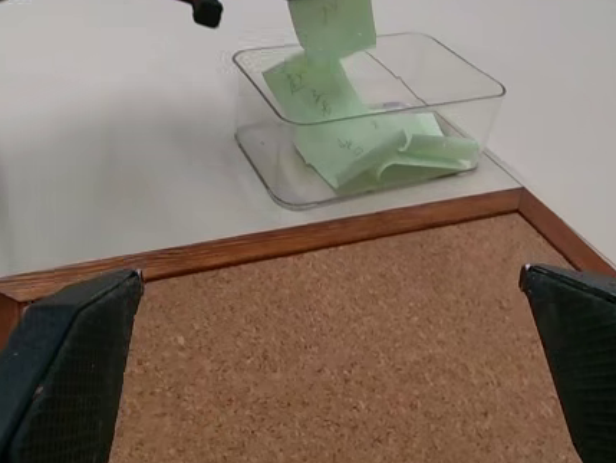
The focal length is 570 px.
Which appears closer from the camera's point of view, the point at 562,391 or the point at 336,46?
the point at 562,391

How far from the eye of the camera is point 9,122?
375 millimetres

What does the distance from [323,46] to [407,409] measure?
24.1cm

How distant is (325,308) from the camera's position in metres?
0.253

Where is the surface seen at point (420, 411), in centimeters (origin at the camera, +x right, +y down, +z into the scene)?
(4.3, 6.9, 21.7)

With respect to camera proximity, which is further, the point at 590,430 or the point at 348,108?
the point at 348,108

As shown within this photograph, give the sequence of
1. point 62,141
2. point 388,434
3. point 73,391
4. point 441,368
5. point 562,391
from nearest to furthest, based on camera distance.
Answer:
point 73,391
point 562,391
point 388,434
point 441,368
point 62,141

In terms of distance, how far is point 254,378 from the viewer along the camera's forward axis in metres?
0.221

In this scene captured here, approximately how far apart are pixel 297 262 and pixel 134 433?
0.368ft

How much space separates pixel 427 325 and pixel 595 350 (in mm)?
172

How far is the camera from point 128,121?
0.387m

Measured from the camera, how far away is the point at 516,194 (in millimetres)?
337

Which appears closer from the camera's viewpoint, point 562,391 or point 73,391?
point 73,391

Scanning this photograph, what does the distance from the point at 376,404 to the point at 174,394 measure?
0.078 meters

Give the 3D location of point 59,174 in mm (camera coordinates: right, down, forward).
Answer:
(-152, -35, 335)

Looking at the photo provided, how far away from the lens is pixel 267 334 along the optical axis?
238 mm

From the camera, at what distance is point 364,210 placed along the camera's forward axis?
329 millimetres

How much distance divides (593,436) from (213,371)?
161 millimetres

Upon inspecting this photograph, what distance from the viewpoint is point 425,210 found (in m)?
0.315

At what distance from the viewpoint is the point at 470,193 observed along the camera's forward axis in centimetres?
35.1

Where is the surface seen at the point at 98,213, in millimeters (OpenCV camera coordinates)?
(-117, -10, 309)

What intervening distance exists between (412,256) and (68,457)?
9.31 inches

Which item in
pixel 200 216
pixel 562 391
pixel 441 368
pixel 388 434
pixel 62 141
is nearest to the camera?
pixel 562 391
